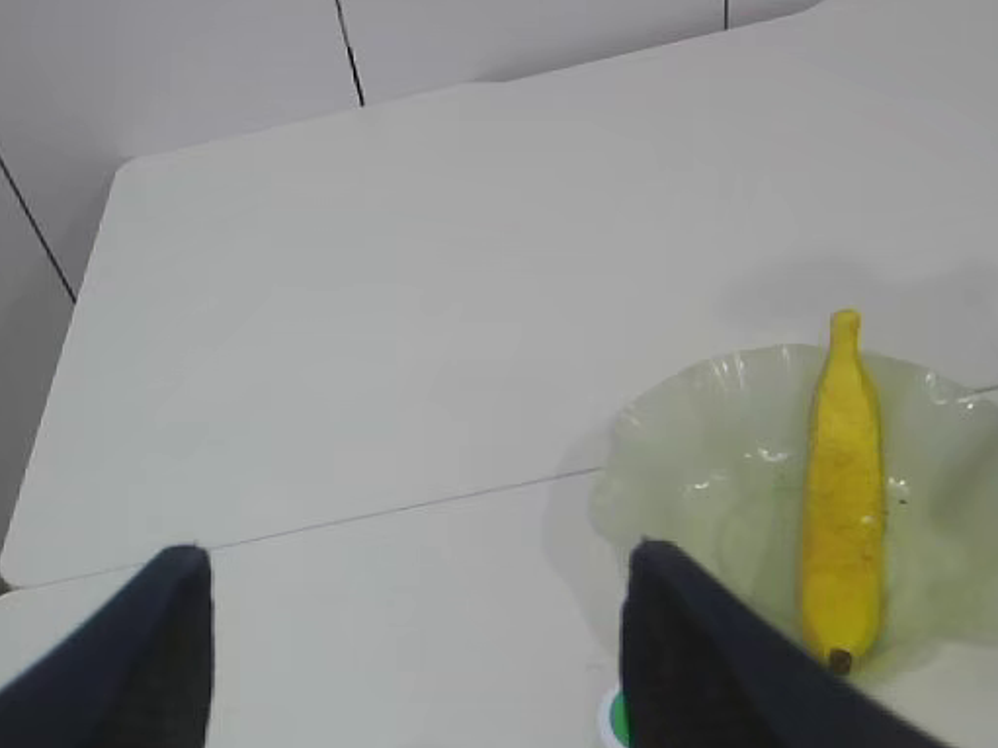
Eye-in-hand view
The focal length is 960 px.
Where does the banana located at column 846, row 508 sit, left or right, with respect to the gripper? Tell me briefly.
=> For the banana located at column 846, row 508, it's right.
What is the remaining forward travel for the fingers to reach the banana located at column 846, row 508? Tell me briefly.
=> I'd say 32.9 centimeters.
